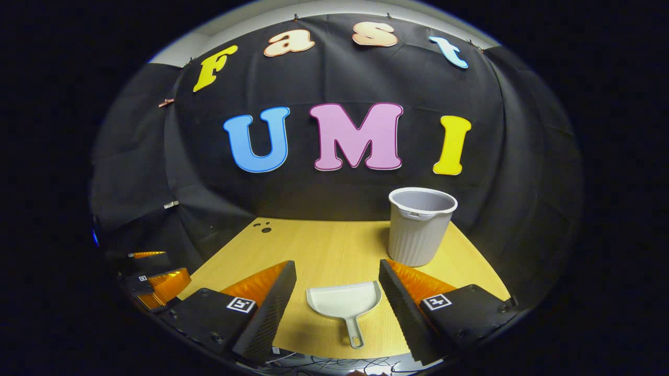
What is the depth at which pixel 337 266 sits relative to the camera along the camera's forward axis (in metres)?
0.531

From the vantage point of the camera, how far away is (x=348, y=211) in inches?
30.33

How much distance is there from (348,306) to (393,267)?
1.118 feet

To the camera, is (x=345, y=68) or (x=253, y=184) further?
(x=253, y=184)

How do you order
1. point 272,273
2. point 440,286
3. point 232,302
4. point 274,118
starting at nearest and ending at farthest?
point 232,302 < point 440,286 < point 272,273 < point 274,118

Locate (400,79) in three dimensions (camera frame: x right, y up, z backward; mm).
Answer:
(240, 476, -451)

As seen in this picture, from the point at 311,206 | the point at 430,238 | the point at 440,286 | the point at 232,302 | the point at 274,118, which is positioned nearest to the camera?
the point at 232,302

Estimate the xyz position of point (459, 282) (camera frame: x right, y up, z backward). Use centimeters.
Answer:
(38.3, -31.7, -33.0)

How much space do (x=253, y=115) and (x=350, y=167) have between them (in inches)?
18.69

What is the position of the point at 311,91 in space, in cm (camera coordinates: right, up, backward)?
(-8.7, 42.0, -50.2)

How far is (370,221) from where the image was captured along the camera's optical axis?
839mm

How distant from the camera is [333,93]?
507 mm

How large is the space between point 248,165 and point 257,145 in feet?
0.375

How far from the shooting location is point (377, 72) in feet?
1.467

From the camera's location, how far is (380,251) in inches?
23.58

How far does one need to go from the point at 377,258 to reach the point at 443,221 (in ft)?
0.959

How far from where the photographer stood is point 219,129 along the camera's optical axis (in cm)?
57.5

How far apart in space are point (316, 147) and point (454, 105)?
61.8 centimetres

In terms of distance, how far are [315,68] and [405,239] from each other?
0.731 m

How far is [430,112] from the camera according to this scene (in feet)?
1.642

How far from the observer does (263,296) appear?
80mm

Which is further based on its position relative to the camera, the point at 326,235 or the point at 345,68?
the point at 326,235
